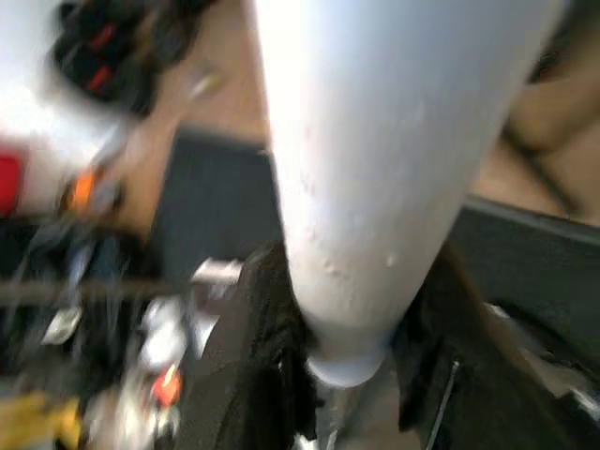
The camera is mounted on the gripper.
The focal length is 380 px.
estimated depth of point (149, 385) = 95.6 cm.
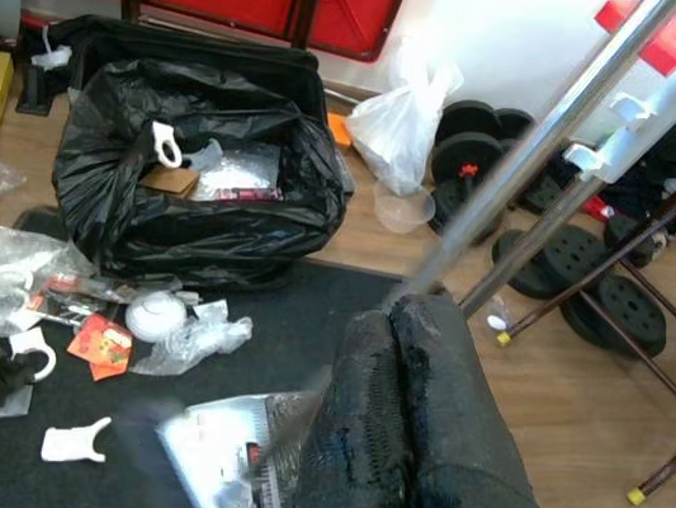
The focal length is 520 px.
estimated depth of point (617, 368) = 117.7 cm.
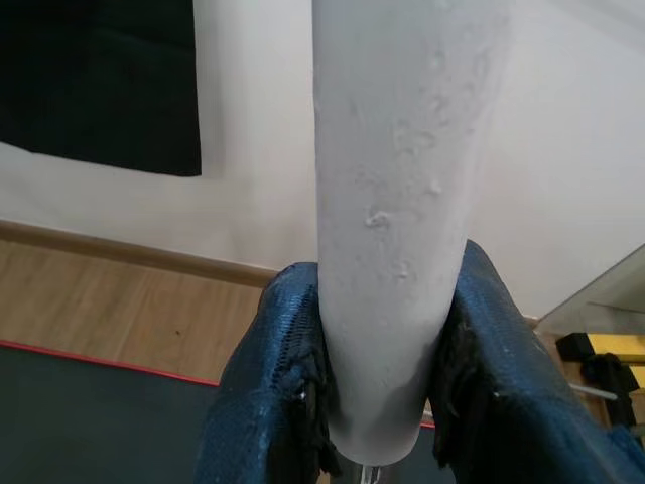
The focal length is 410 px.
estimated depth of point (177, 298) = 81.7 cm.
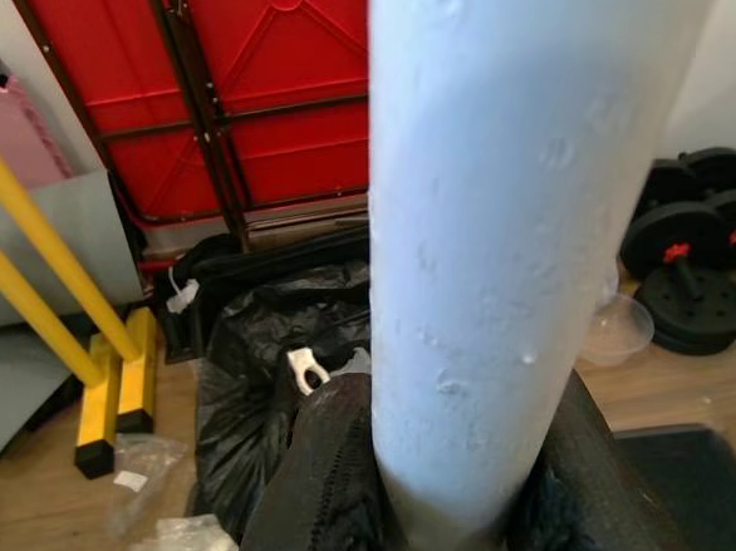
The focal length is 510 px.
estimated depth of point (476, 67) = 5.2 cm.
